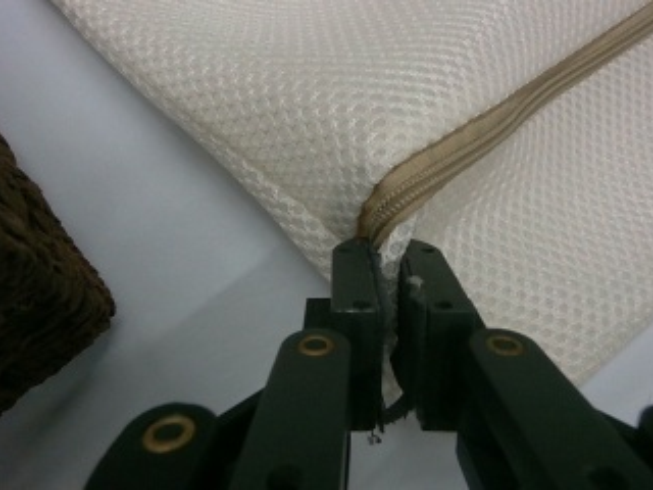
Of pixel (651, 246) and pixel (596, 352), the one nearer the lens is pixel (596, 352).
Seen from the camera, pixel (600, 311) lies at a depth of 4.0 inches.
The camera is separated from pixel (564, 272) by 4.2 inches.
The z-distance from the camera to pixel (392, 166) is 3.8 inches.
